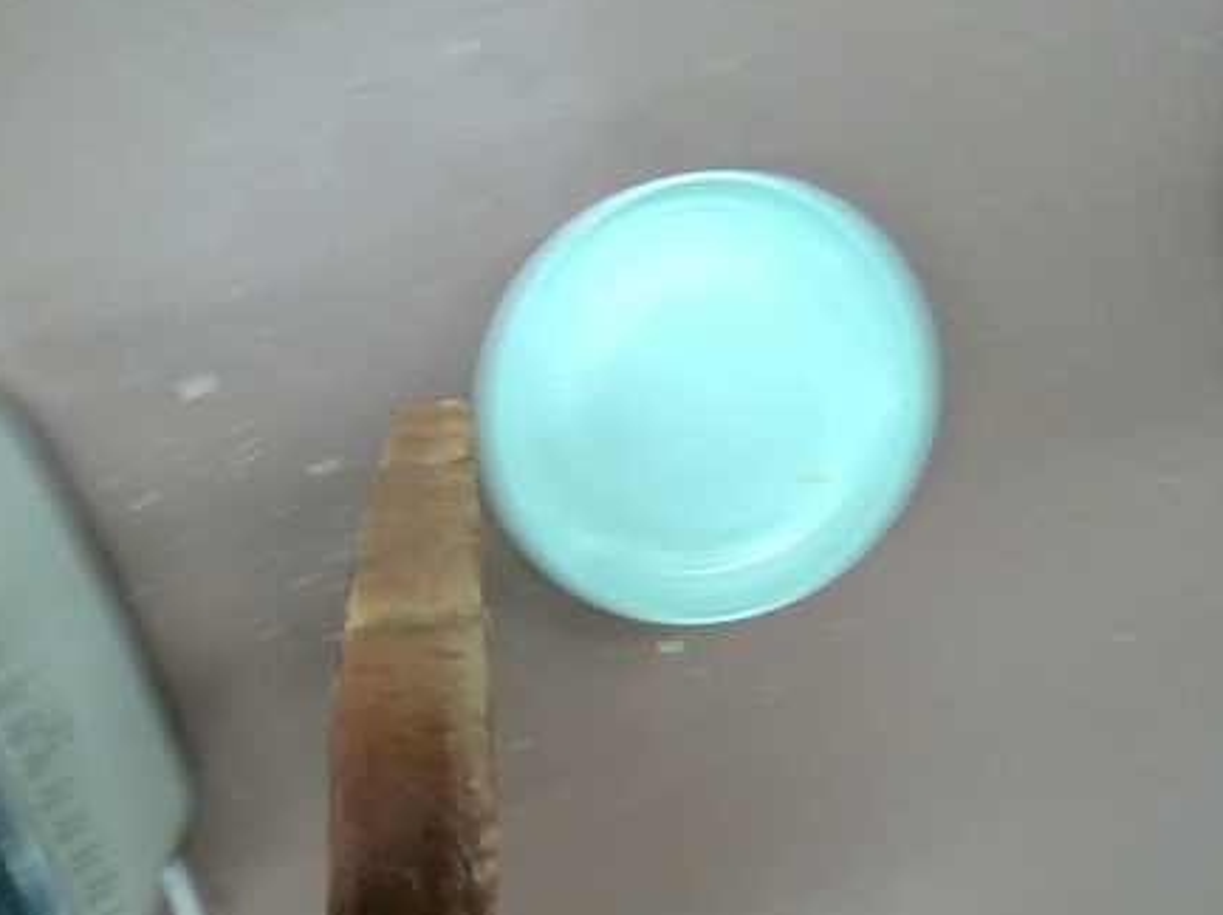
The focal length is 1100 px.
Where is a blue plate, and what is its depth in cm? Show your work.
Position in the image: (710, 374)
Edges: (475, 398), (936, 398)
Apparent size = 936 − 475 = 461 px
Real size ≈ 20.9 cm
Depth = focal length × real size / apparent size = 1100 × 20.9 / 461 = 49.9 cm
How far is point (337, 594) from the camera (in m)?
0.51
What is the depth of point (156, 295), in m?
0.47
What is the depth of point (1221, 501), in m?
0.54
